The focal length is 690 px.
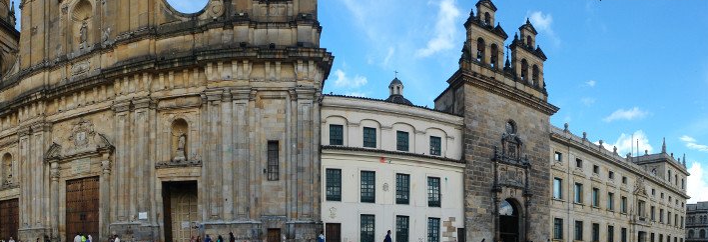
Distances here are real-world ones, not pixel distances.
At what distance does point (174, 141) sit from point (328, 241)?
896cm

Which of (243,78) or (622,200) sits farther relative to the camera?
(622,200)

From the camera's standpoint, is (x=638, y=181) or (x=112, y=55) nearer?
(x=112, y=55)

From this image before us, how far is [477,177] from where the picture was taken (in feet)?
130

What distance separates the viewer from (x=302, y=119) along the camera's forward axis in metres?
31.9

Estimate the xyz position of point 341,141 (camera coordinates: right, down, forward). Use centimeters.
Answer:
(-65, 103, 3477)

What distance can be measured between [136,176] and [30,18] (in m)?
14.2

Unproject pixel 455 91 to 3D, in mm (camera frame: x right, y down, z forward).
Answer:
(5934, -1717, 40649)

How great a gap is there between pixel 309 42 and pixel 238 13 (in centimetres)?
371

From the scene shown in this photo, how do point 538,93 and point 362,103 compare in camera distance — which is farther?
point 538,93

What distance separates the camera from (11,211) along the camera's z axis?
41.6 metres

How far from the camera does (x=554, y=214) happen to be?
1850 inches

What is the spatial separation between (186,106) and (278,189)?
6.13m

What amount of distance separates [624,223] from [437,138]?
91.1ft

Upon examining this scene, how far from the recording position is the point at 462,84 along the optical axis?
39.7 meters

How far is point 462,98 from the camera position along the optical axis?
39.7 meters

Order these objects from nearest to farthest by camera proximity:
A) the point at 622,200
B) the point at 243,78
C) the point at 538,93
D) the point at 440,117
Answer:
the point at 243,78, the point at 440,117, the point at 538,93, the point at 622,200

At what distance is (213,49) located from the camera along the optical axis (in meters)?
31.9

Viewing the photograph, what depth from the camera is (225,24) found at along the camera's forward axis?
107ft

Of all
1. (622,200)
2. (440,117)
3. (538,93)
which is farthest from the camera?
(622,200)

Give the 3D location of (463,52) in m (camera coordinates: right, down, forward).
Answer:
(6.33, -3.94, 40.24)

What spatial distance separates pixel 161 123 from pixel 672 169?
6214cm

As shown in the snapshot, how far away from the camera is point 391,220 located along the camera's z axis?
35496 millimetres
